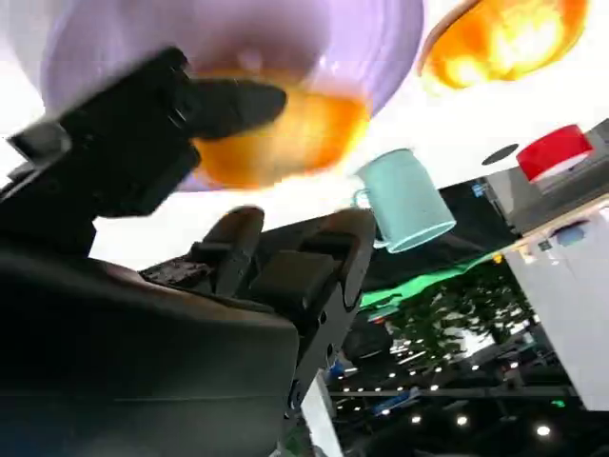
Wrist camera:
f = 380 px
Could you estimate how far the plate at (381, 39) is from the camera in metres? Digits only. 0.21
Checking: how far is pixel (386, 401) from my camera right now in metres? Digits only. 4.28
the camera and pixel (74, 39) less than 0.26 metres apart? Yes
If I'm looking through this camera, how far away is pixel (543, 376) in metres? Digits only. 4.14
